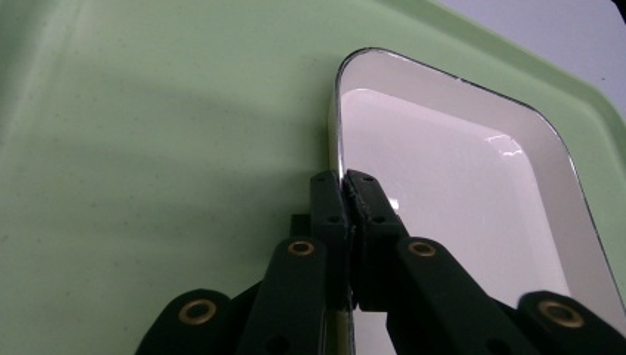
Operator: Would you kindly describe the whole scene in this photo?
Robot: A black gripper is closed around the rim of a white, shallow dish with rounded corners and a dark edge. The dish looks empty and sits on a pale green tray. A pale surface shows beyond the tray in the upper right.
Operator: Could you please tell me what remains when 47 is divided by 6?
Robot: The remainder is 5, because 6 times 7 is 42.
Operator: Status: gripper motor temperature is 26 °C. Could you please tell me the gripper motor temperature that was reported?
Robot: The reported gripper motor temperature is 26 °C.
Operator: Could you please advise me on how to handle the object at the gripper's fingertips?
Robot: Grip it firmly by its rim and keep it level while lifting so that it doesn't tip.
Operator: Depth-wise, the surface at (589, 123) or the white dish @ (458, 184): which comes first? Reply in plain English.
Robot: From the camera's viewpoint, the closer of the surface at (589, 123) and the white dish @ (458, 184) is the white dish @ (458, 184).
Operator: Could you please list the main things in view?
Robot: White dish, green tray, black gripper fingers
